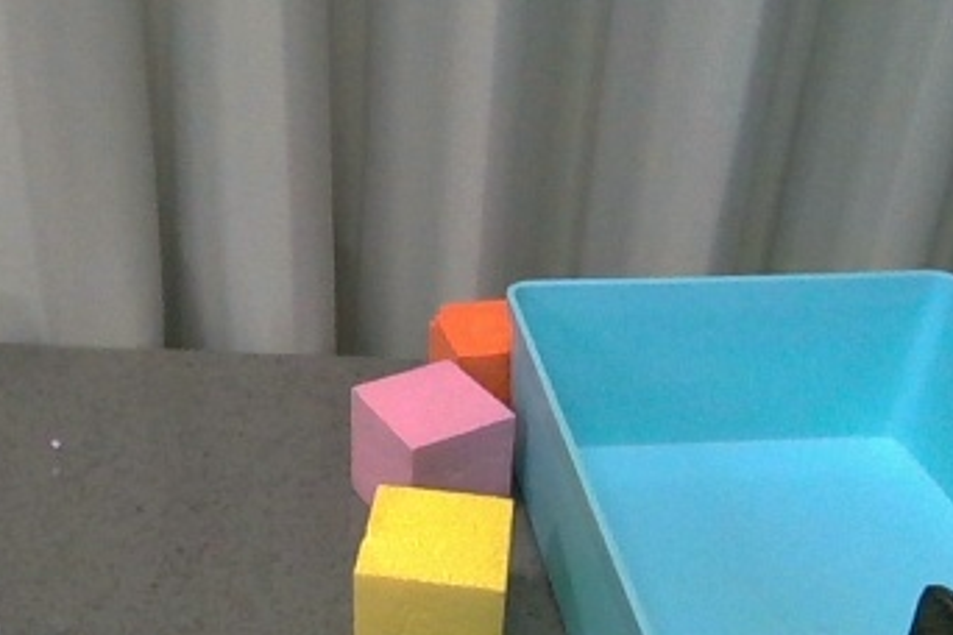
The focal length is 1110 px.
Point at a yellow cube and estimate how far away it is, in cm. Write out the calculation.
Pixel: (433, 563)
Edge pixels: (356, 586), (503, 599)
Apparent size = √((503 - 356)² + (599 - 586)²) = 148 px
True size ≈ 5.8 cm
Depth = focal length · true size / apparent size = 1110 · 5.8 / 148 = 43.5 cm
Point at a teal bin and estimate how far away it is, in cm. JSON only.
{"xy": [762, 458], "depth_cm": 60.8}
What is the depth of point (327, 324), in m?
0.716
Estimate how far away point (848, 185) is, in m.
0.683
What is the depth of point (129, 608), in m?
0.508
